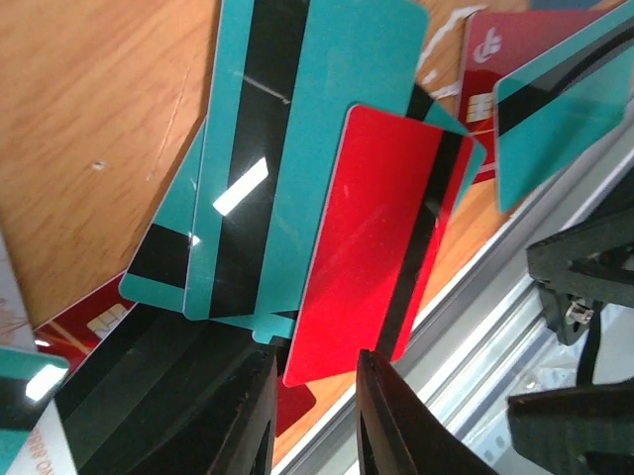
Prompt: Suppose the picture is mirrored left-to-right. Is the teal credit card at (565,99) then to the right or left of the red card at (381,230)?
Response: left

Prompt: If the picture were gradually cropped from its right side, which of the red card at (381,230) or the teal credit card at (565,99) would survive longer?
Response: the red card

